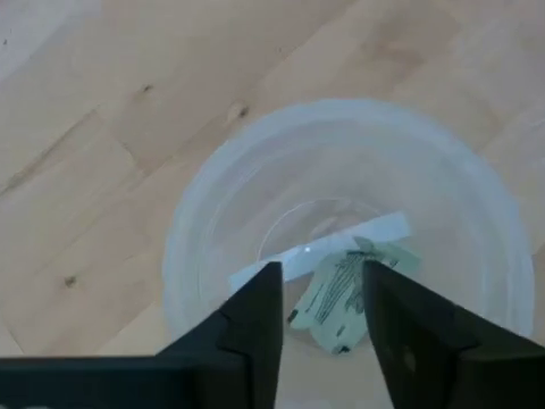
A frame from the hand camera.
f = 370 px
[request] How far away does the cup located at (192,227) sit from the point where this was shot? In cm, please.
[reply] ~12.3 centimetres
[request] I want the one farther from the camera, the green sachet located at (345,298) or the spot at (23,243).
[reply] the spot at (23,243)
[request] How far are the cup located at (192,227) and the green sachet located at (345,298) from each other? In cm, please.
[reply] ~7.1 centimetres
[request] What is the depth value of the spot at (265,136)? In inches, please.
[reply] ~4.6 inches
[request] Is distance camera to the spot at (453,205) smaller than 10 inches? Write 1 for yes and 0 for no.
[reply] 1
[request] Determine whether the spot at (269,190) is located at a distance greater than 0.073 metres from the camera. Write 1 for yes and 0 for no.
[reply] 1
